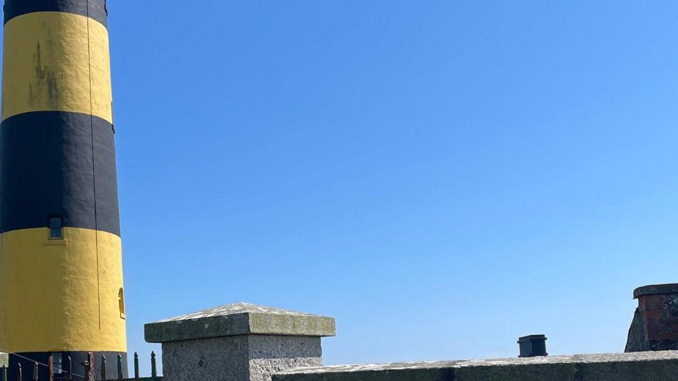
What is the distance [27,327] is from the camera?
1337 cm

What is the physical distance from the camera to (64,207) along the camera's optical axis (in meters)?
13.7

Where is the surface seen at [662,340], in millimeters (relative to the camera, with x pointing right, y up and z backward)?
(4180, -1942, -12005)

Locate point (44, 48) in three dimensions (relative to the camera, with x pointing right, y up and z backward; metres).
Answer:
(-4.94, 2.39, -14.40)

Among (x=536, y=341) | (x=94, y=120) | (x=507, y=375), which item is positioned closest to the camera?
(x=507, y=375)

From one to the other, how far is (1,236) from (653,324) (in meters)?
9.78

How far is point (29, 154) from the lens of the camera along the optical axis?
13823 mm

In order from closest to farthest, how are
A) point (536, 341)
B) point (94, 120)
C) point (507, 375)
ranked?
point (507, 375), point (536, 341), point (94, 120)

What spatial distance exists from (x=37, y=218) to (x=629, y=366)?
10.7 m

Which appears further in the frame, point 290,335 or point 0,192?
point 0,192

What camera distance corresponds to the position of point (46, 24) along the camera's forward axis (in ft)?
47.9

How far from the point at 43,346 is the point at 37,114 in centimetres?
376

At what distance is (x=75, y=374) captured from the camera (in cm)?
1350

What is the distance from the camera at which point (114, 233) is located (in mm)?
14603

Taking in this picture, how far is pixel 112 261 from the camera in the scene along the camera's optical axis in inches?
567

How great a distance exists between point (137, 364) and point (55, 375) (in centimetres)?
750

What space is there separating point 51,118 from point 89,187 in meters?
1.29

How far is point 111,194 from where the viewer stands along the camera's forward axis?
1464cm

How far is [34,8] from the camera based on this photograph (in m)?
14.7

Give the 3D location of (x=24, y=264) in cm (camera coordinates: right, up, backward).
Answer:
(-493, -116, -1350)

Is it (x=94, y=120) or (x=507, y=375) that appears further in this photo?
(x=94, y=120)

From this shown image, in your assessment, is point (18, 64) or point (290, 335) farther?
point (18, 64)

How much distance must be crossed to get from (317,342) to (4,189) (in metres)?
9.51
